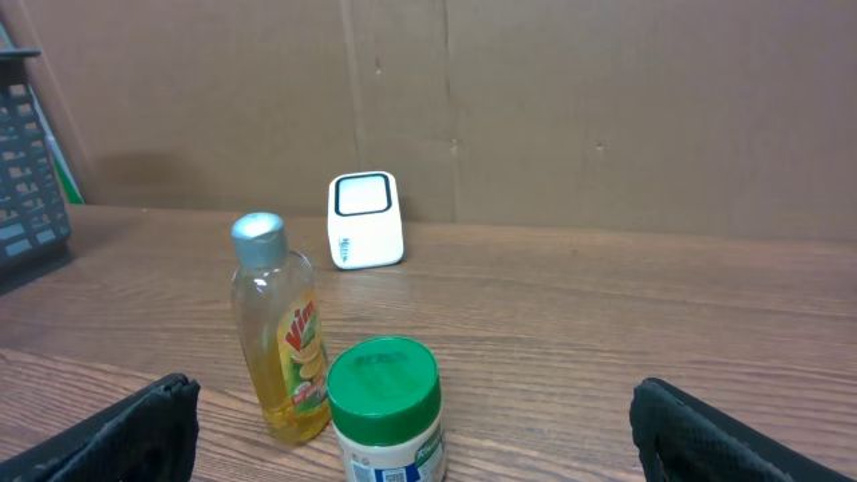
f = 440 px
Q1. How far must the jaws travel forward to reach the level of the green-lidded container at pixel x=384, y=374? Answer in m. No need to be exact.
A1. 0.12 meters

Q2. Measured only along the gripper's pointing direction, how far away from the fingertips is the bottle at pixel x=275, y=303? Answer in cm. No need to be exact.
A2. 16 centimeters

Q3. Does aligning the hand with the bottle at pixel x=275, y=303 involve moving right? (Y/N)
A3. N

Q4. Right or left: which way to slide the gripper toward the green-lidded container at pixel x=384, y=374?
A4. Left

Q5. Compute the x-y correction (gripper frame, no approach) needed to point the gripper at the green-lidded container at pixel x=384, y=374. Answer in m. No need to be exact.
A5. 0.02 meters left, then 0.10 meters down

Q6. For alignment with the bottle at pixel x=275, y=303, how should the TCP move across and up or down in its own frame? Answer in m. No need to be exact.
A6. 0.09 meters left, then 0.08 meters down

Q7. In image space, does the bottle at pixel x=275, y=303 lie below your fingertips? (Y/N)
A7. N

